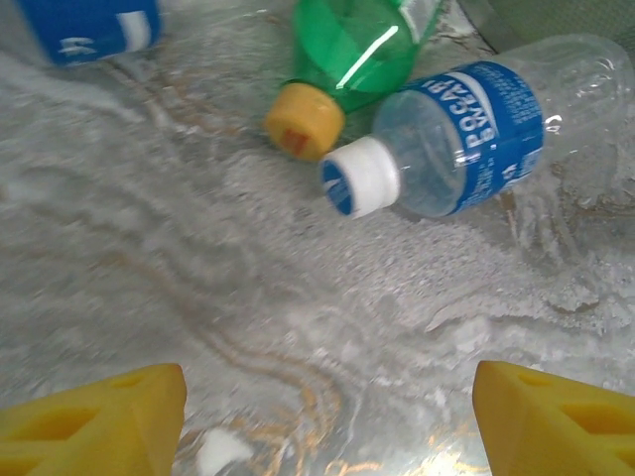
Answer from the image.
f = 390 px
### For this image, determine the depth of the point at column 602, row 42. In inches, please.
Its depth is about 7.4 in.

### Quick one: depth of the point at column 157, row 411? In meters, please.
Around 0.079 m.

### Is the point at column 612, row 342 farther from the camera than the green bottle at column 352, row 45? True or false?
true

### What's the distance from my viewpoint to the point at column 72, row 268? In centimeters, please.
Close to 15.6 cm.

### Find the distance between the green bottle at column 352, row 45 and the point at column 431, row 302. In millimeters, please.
127 mm

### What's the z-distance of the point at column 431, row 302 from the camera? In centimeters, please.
19.9 cm.

